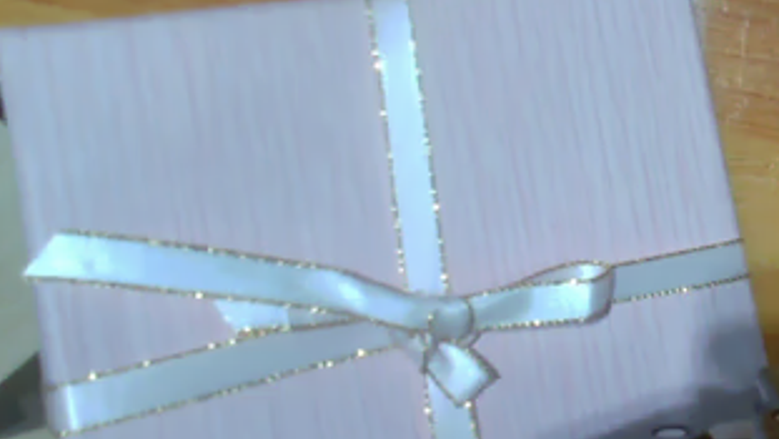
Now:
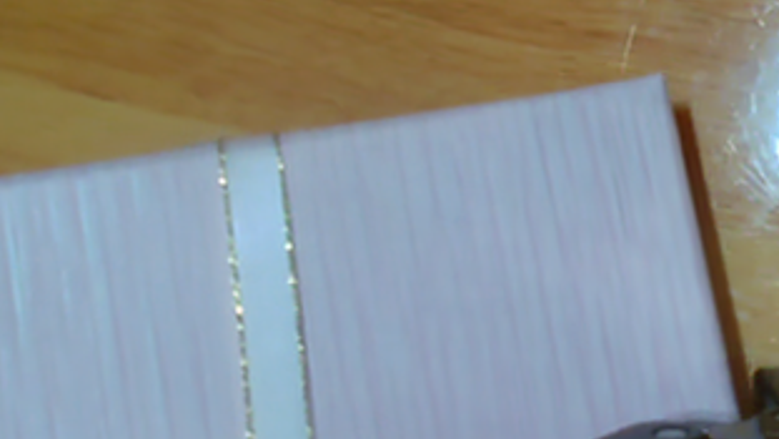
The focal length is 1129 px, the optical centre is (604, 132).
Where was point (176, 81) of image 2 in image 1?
out of view
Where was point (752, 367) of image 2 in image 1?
hidden
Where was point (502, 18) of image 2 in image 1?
out of view
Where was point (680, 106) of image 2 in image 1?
hidden
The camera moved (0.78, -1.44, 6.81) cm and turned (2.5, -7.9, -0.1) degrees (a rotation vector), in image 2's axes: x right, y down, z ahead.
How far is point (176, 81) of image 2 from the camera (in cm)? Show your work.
Same point in image 1: out of view, so can't triangulate
Depth ≈ 26.5 cm
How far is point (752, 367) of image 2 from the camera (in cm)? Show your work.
Same point in image 1: hidden, so can't triangulate
Depth ≈ 23.3 cm
